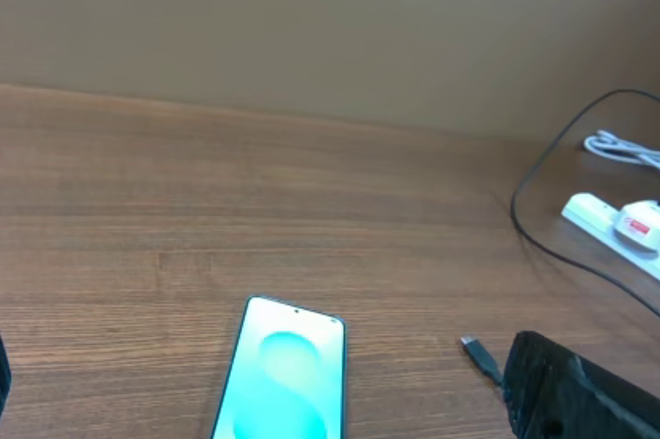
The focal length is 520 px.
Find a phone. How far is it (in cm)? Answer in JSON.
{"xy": [280, 419], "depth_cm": 27.6}
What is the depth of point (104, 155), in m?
0.48
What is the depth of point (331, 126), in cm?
67.0
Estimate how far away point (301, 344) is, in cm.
32.5
